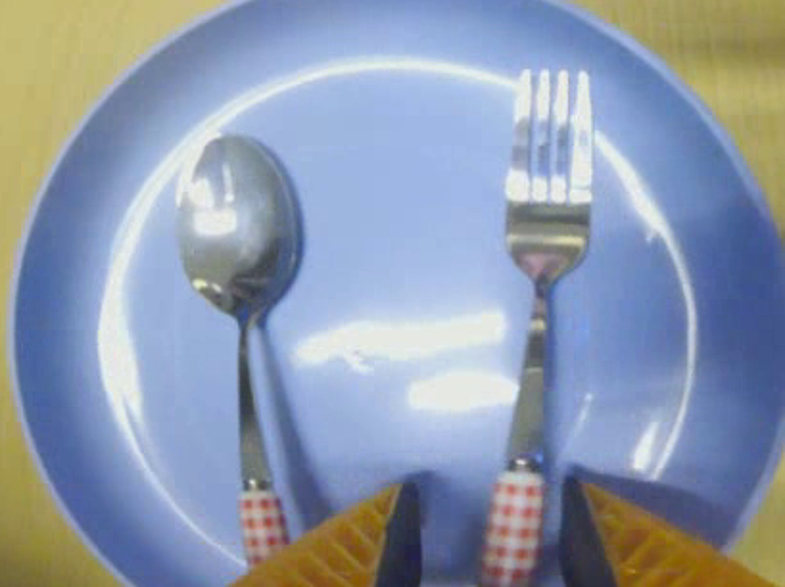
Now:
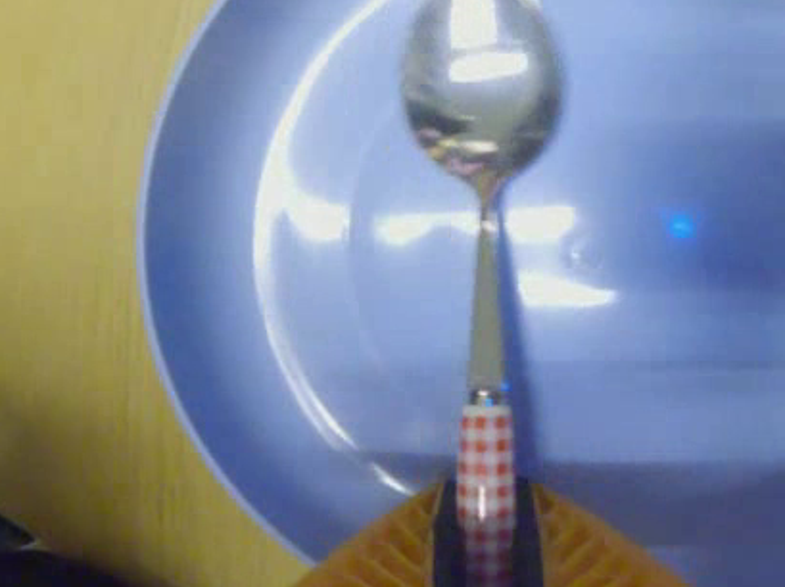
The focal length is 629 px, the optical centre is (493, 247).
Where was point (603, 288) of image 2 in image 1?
[380, 390]
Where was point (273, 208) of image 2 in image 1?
[117, 336]
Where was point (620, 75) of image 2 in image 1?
[389, 199]
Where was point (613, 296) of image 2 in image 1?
[389, 395]
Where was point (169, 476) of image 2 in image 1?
[74, 576]
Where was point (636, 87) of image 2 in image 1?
[403, 207]
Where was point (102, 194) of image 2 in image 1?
out of view
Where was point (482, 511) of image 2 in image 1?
hidden
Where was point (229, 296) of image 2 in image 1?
[93, 413]
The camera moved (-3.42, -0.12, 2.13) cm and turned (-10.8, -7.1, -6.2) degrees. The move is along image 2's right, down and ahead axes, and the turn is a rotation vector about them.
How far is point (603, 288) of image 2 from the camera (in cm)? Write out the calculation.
Same point in image 1: (380, 390)
Lens distortion: too large to triangulate
Estimated depth: about 14.5 cm
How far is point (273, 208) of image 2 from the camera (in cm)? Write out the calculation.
Same point in image 1: (117, 336)
Lens distortion: too large to triangulate
Estimated depth: about 15.9 cm
